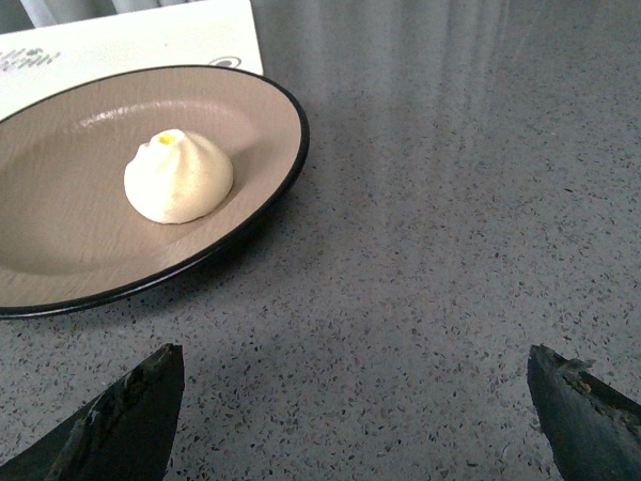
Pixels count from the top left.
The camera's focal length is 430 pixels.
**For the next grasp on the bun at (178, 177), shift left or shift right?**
Left

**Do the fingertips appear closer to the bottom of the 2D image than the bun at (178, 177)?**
Yes

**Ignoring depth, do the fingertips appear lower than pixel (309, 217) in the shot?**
Yes

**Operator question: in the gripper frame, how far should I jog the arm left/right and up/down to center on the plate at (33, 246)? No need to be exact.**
Left 0.16m; down 0.04m

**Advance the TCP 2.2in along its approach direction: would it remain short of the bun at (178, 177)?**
Yes

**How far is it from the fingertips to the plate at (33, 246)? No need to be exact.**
~0.21m

